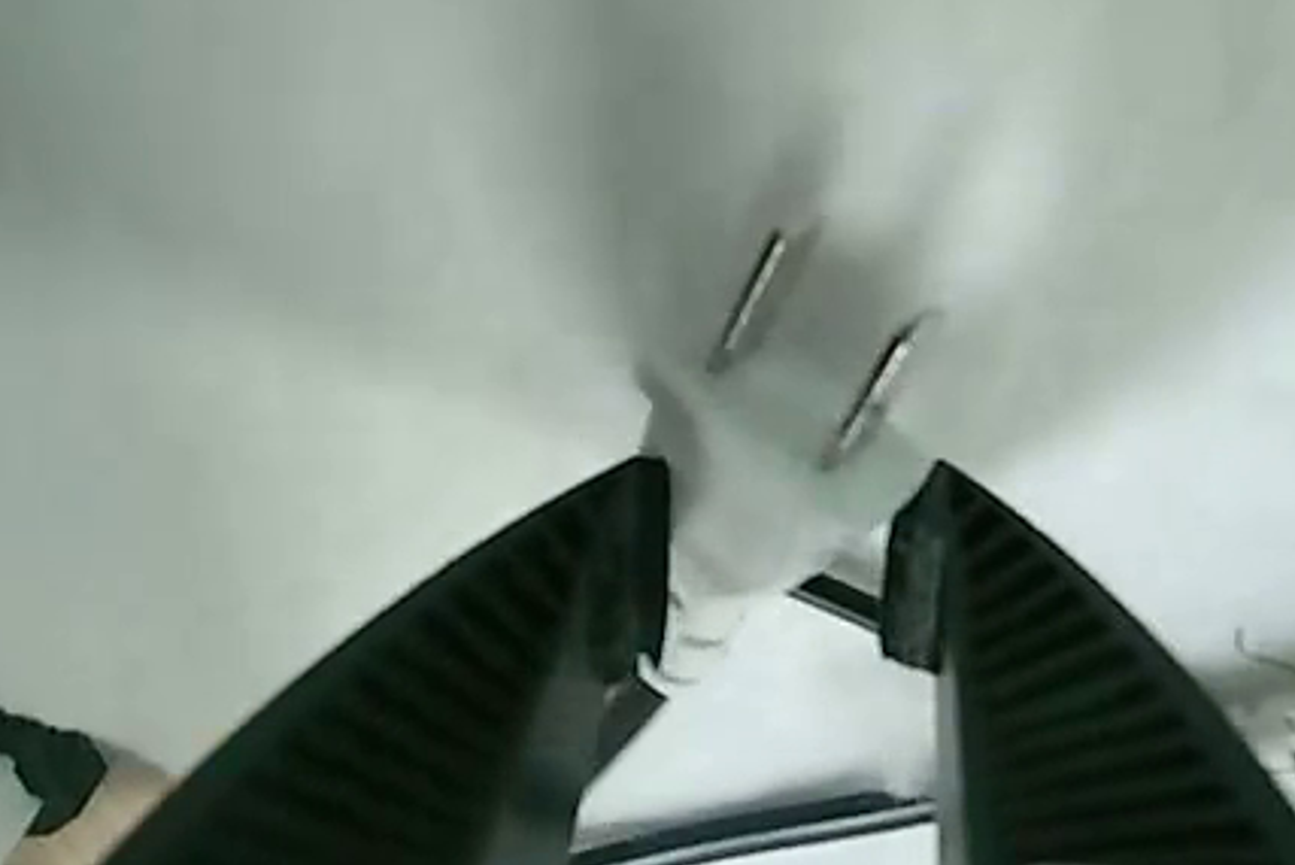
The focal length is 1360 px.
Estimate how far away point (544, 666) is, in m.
0.10
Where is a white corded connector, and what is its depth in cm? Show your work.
Position in the image: (790, 459)
Endpoints: (648, 374), (847, 551)
Apparent size = √((847 - 648)² + (551 - 374)²) = 266 px
Real size ≈ 2.5 cm
Distance from the camera = focal length × real size / apparent size = 1360 × 2.5 / 266 = 12.8 cm
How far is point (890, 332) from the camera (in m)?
0.12
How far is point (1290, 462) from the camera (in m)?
0.12
